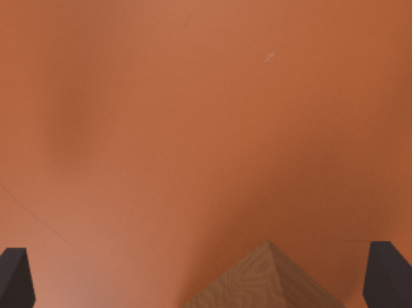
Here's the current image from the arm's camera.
- I'd like to know the distance between the spot at pixel (241, 31) and the spot at pixel (40, 34). Answer in cm. Reply in plain English.
- The spot at pixel (40, 34) lies at a distance from the spot at pixel (241, 31) of about 4.5 centimeters.
- If I'm looking through this camera, how far away is the spot at pixel (347, 69)? Answer in cm. Reply in plain English.
- The camera is separated from the spot at pixel (347, 69) by 11.4 centimeters.
- At what distance from the camera does the spot at pixel (149, 299) appear? Answer in cm. Reply in plain English.
- The spot at pixel (149, 299) sits 14.2 centimeters from the camera.
- Which one is closer up, the spot at pixel (408, 208) or the spot at pixel (69, 21)? Reply in plain English.
- The spot at pixel (408, 208) and the spot at pixel (69, 21) differ in depth, and the closer of them is the spot at pixel (69, 21).
- Let me check the distance from the spot at pixel (347, 69) to the spot at pixel (69, 21). Answer in cm. Reply in plain English.
- The distance separating the spot at pixel (347, 69) and the spot at pixel (69, 21) is roughly 6.4 centimeters.
- Find the distance between the spot at pixel (241, 31) and the camera. Answer in cm. Reply in plain English.
- The spot at pixel (241, 31) has a depth from the camera of 10.8 centimeters.
- What is the direct line distance between the spot at pixel (408, 208) and the spot at pixel (149, 299)? Answer in cm. Reply in plain English.
- The distance of the spot at pixel (408, 208) from the spot at pixel (149, 299) is about 7.6 centimeters.
